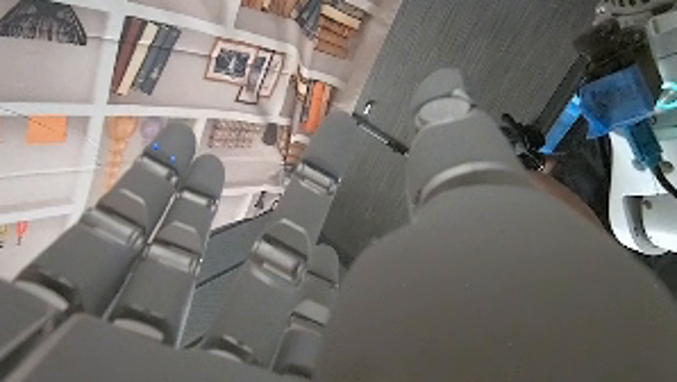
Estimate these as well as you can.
How far is the point at (278, 155) away from the point at (67, 221)?
A) 51.9 centimetres B) 97.0 centimetres C) 27.8 centimetres D) 14.9 centimetres
Answer: A) 51.9 centimetres
Where along the depth axis is the point at (80, 42), counting from the camera?
A) 63.6 centimetres B) 138.5 centimetres
Answer: A) 63.6 centimetres
I need to know: is the point at (528, 44) over 300 centimetres from the camera?
A) No B) Yes
Answer: A) No
Camera-to-point at (271, 201) range?
A) 126.8 centimetres B) 83.0 centimetres
Answer: A) 126.8 centimetres
Tell which is farther away: the point at (278, 155) or the point at (675, 242).
A) the point at (278, 155) B) the point at (675, 242)
Answer: A) the point at (278, 155)
camera to the point at (101, 162) distance pls
A) 117.2 centimetres B) 76.1 centimetres
Answer: B) 76.1 centimetres
Give me the direct distance from the point at (528, 44) to the point at (101, 162).
A) 115.4 centimetres B) 166.2 centimetres C) 80.1 centimetres
Answer: B) 166.2 centimetres
Work out how far the point at (271, 201) is from the point at (80, 42).
A) 44.5 centimetres B) 68.3 centimetres C) 29.0 centimetres D) 18.9 centimetres
Answer: B) 68.3 centimetres
